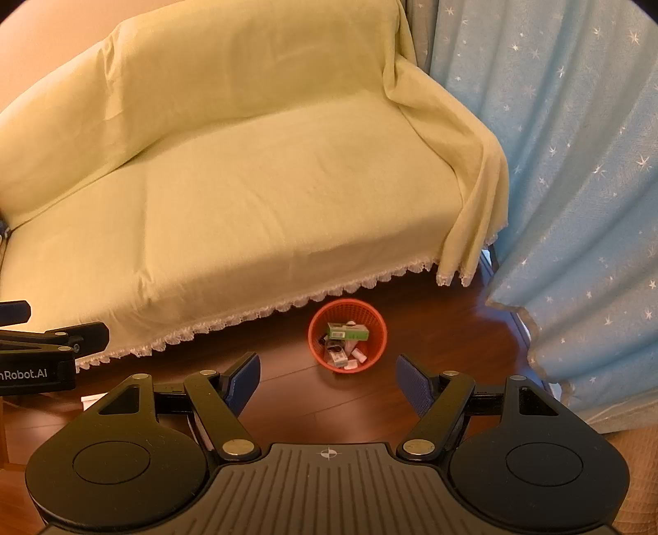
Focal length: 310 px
- How far is point 523,136 from where the picture was taken in centimeters? A rough figure will do. Answer in JSON.
- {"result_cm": 62}
- I'd like the distance from the camera to point 494,308. Give it in centimeters. A rough figure will do. Answer in JSON.
- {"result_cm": 98}
- From this vantage point, how far off is point 546,135 in centimeters? A rough figure will do. Answer in JSON.
- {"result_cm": 55}
- Point 434,221 is how far from the camera in centimeters? A rough figure will do. Answer in JSON.
- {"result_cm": 72}
